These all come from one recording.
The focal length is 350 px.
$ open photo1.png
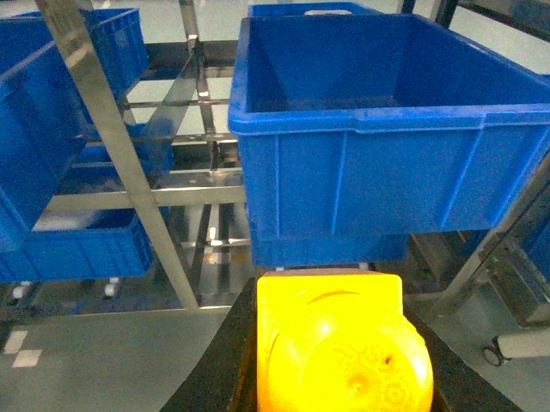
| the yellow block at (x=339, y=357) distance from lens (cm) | 6.3 |
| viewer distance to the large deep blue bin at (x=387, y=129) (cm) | 30.4 |
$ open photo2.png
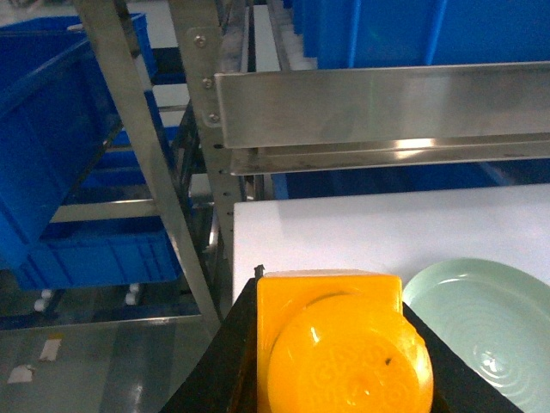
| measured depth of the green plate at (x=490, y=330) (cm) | 31.7 |
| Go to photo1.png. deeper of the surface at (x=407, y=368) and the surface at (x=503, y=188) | surface at (x=503, y=188) |
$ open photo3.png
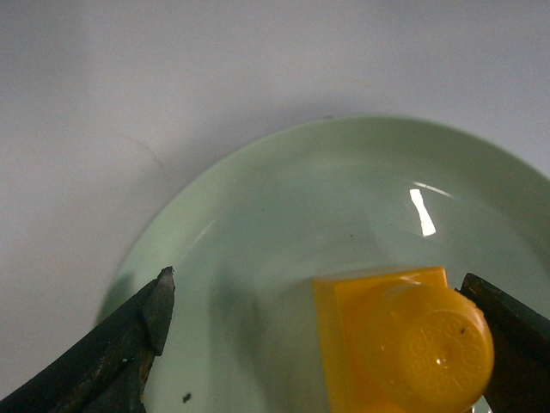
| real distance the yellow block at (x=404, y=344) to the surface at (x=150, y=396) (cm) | 8.4 |
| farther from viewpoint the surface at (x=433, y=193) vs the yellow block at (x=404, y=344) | surface at (x=433, y=193) |
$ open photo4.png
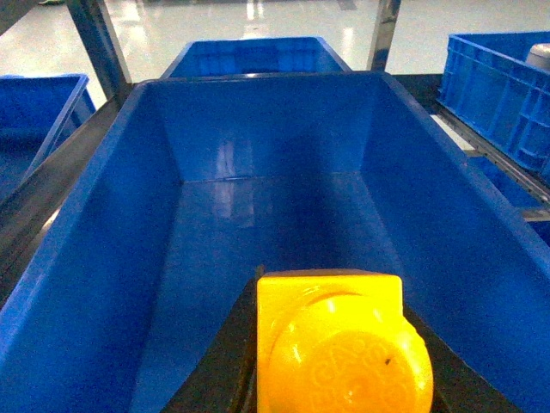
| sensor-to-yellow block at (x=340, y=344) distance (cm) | 6.2 |
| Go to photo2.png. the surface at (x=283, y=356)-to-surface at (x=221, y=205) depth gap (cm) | 51.9 |
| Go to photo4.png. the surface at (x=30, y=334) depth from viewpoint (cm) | 20.9 |
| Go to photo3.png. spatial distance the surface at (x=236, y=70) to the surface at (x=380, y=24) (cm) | 6.8 |
